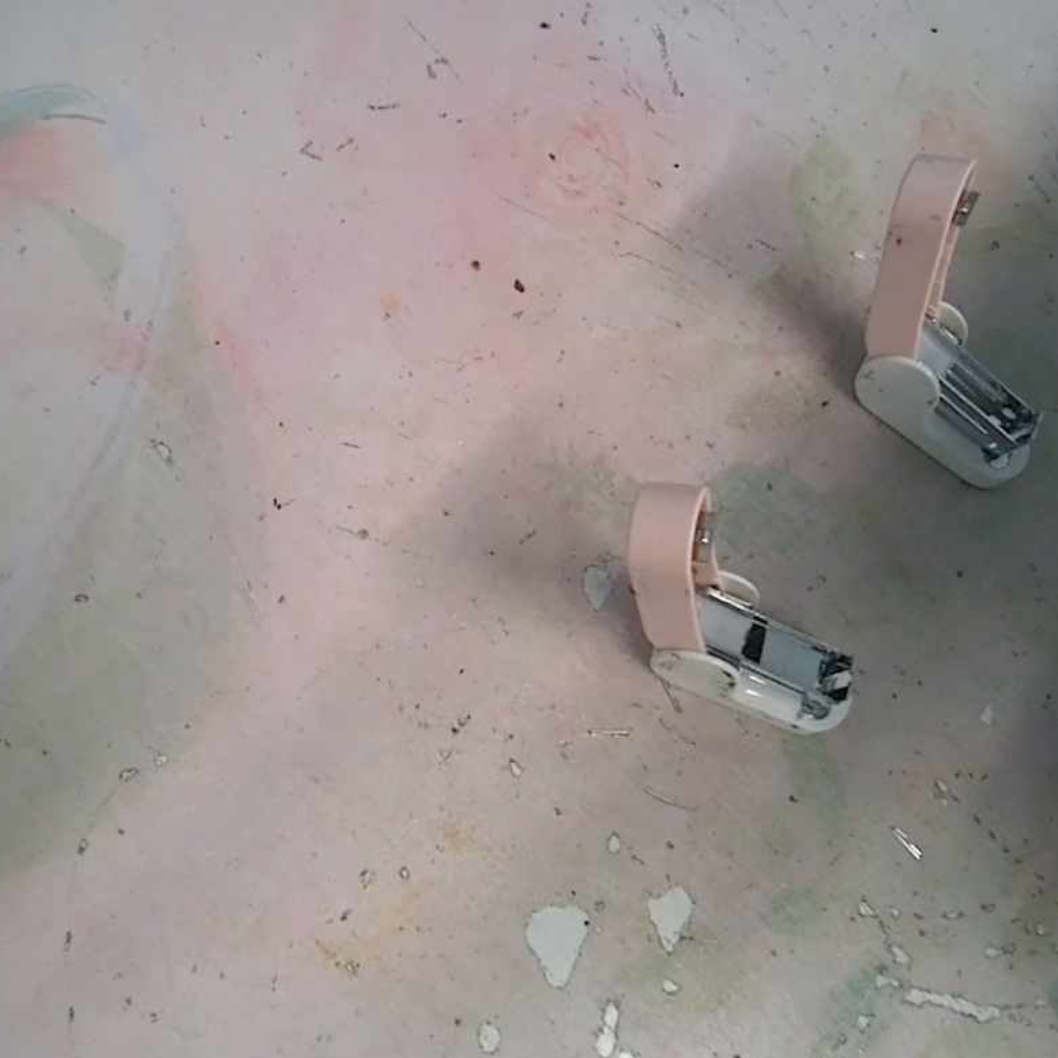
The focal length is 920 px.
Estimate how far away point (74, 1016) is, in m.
0.23
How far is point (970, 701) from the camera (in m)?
0.31
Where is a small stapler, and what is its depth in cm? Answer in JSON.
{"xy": [930, 391], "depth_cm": 29.4}
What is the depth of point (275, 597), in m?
0.27
